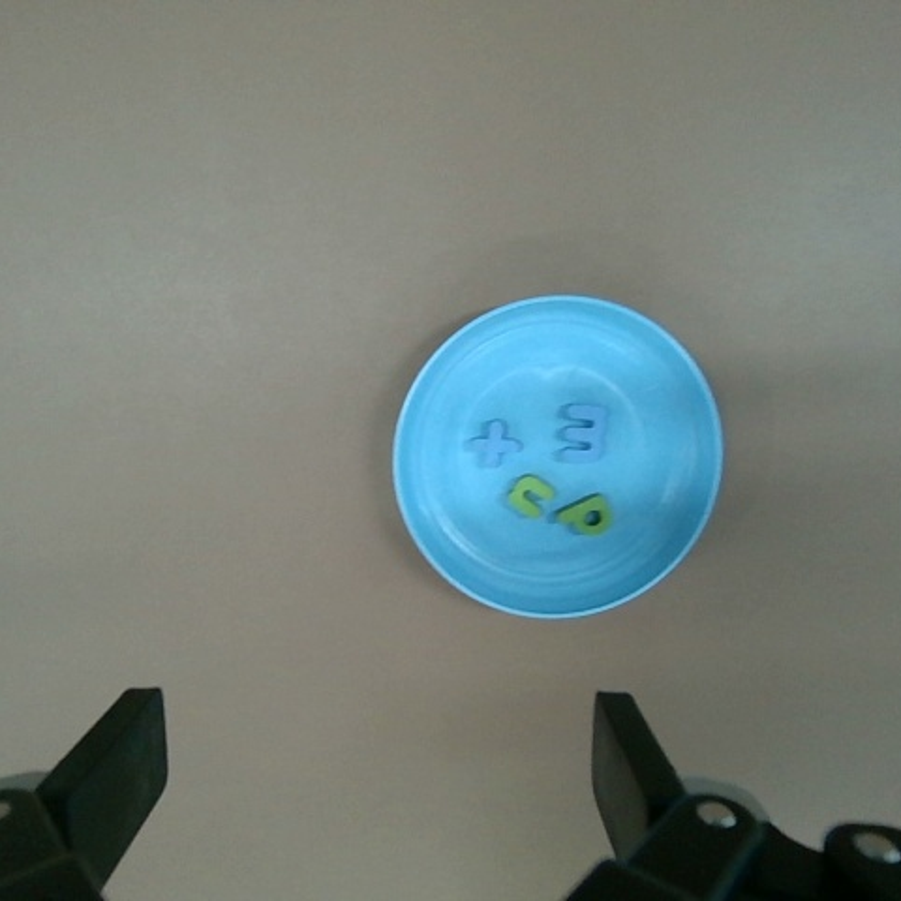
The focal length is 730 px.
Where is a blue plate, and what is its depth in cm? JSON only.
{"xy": [558, 442], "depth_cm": 46.4}
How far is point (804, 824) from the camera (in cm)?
51.2
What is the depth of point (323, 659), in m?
0.493
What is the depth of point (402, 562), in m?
0.482
